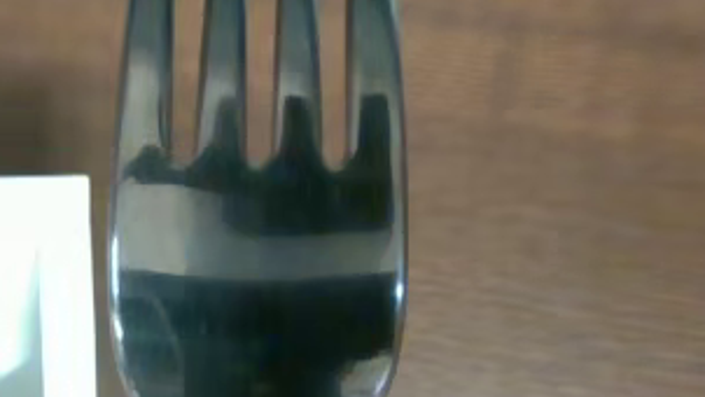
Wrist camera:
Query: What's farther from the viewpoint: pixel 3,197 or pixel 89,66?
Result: pixel 89,66
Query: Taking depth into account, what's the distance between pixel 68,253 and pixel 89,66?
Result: 0.09 m
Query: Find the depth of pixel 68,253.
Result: 0.27 m
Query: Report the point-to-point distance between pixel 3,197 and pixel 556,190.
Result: 0.22 m
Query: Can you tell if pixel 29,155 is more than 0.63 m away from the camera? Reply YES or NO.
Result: NO
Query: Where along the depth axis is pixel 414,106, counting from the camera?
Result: 0.32 m
